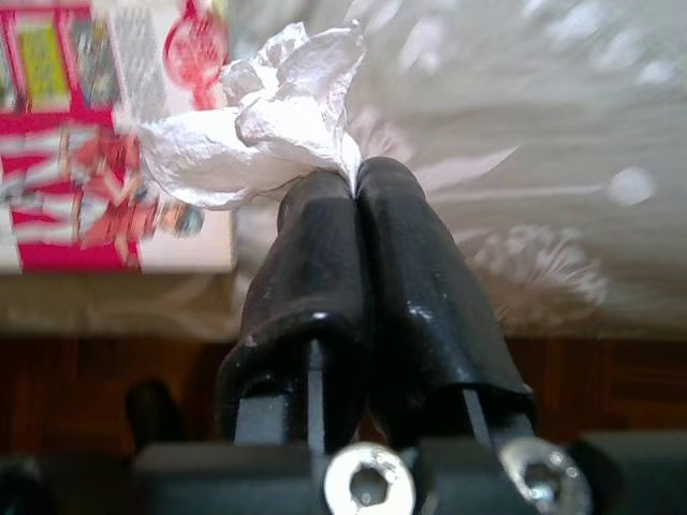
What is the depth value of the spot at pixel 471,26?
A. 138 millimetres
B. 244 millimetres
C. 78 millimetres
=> B
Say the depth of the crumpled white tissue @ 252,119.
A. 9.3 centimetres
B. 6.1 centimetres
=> A
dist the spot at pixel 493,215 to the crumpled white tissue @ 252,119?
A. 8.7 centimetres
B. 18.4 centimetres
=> B
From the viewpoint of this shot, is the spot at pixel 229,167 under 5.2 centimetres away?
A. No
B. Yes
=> A
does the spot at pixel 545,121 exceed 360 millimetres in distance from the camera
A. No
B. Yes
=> A
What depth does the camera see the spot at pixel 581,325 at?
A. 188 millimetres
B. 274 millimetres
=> B
